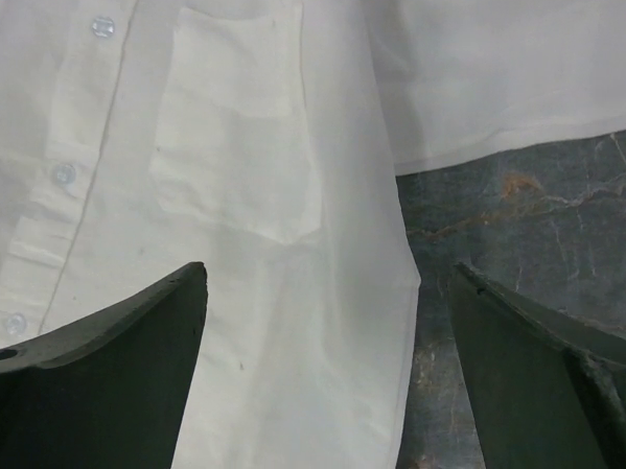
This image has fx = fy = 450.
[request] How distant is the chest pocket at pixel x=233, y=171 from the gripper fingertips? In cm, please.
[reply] about 12.0 cm
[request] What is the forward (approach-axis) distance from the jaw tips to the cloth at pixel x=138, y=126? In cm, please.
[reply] about 12.4 cm
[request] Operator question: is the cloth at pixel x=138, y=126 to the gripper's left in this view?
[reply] yes
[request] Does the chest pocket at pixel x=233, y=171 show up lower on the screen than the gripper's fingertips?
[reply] no
